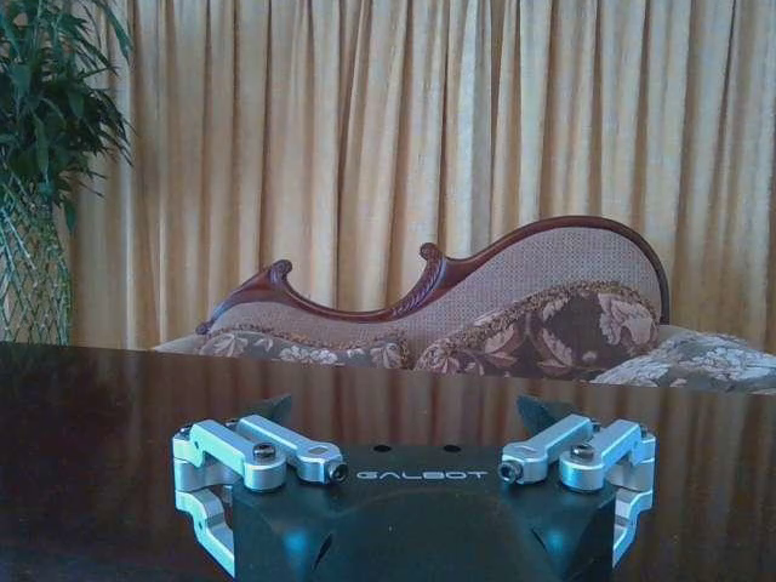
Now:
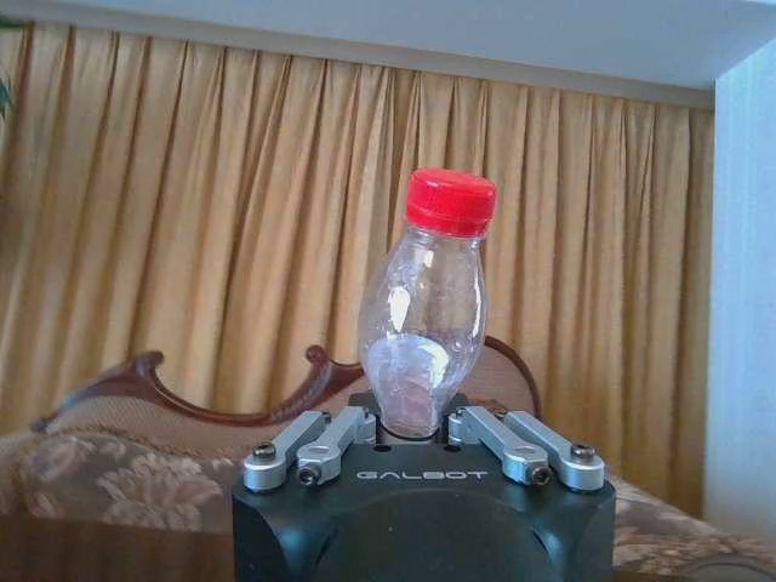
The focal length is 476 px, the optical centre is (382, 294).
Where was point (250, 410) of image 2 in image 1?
[372, 308]
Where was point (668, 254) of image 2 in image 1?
out of view
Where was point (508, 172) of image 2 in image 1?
[627, 36]
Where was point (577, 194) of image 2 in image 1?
[716, 48]
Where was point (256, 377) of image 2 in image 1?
[374, 281]
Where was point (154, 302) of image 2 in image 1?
[275, 219]
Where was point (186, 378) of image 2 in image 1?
[312, 283]
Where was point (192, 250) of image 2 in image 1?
[302, 166]
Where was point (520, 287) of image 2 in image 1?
[643, 168]
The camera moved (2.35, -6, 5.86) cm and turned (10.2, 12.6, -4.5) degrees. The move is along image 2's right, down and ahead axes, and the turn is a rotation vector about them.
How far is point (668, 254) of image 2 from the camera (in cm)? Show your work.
Match in image 1: out of view, so can't triangulate
Estimated depth ≈ 233.9 cm
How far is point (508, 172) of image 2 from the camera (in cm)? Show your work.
Match in image 1: (627, 36)
Lens distortion: small
With the camera's turn undone = (627, 36) rotated by (-10.2, -12.6, 4.5) degrees = (508, 166)
Disparity in y = 166 − 172 = -6 px, too small to triangulate
Estimated depth ≈ 234.2 cm
